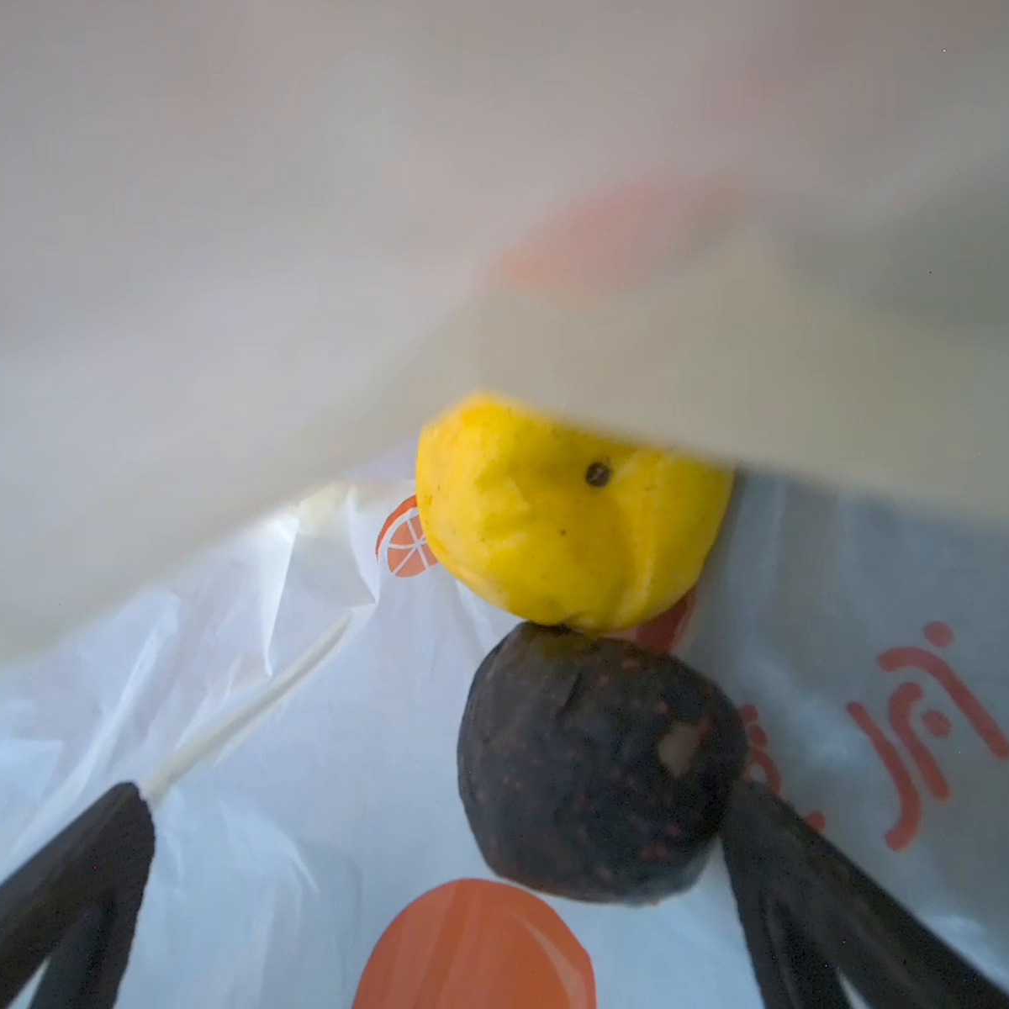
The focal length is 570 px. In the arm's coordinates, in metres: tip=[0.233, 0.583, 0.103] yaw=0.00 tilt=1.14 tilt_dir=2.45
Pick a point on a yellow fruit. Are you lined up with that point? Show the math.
Yellow fruit: at (568, 517)
Going straight down, the gripper lands at: (490, 798)
Error right in the picture: about 0.002 m
Error up in the picture: about 0.047 m
Picture right, in the arm's axes = (cos(yaw), sin(yaw)) = (cos(0.00), sin(0.00)) = (1.000, 0.000)
Picture up, in the arm's axes = (-sin(yaw), cos(yaw)) = (0.000, 1.000)
Move = error right * picture right + error up * picture up = 0.002 * (1.000, 0.000) + 0.047 * (0.000, 1.000) = (0.002, 0.047) m
Goal = tip + move = (0.233, 0.583) + (0.002, 0.047) = (0.235, 0.630) m
Distance to move = sqrt(0.002^2 + 0.047^2) = 0.047 m
Lined up (within 0.02 m)? 0.047 >= 0.02, so no
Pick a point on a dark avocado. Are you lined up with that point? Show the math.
Dark avocado: at (604, 771)
Going straight down, the gripper lands at: (490, 798)
Error right in the picture: about 0.016 m
Error up in the picture: about 0.006 m
Picture right, in the arm's axes = (cos(yaw), sin(yaw)) = (cos(0.00), sin(0.00)) = (1.000, 0.000)
Picture up, in the arm's axes = (-sin(yaw), cos(yaw)) = (0.000, 1.000)
Move = error right * picture right + error up * picture up = 0.016 * (1.000, 0.000) + 0.006 * (0.000, 1.000) = (0.016, 0.006) m
Goal = tip + move = (0.233, 0.583) + (0.016, 0.006) = (0.249, 0.589) m
Distance to move = sqrt(0.016^2 + 0.006^2) = 0.017 m
Lined up (within 0.02 m)? 0.017 < 0.02, so yes
